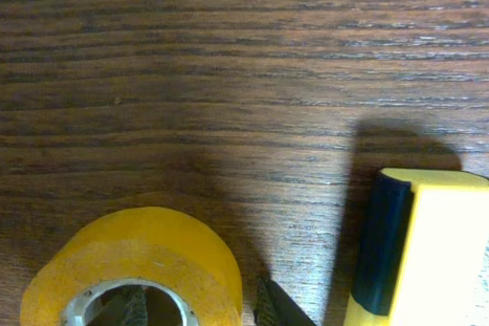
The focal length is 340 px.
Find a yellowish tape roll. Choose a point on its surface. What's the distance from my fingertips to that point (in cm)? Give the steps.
Where the fingertips would meet: pixel (202, 296), depth: about 9.5 cm
Yellowish tape roll: pixel (149, 246), depth: about 7.3 cm
Ahead = object depth - fingertip depth = 7.3 - 9.5 = -2.2 cm
Right of the fingertips: about -1.1 cm
Down from the fingertips: about -1.9 cm
Total distance = sqrt(ahead^2 + right^2 + down^2) = sqrt((-2.2)^2 + (-1.1)^2 + (-1.9)^2) = 3.1 cm
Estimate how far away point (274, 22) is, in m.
0.076
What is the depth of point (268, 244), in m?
0.093
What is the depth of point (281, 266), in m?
0.095
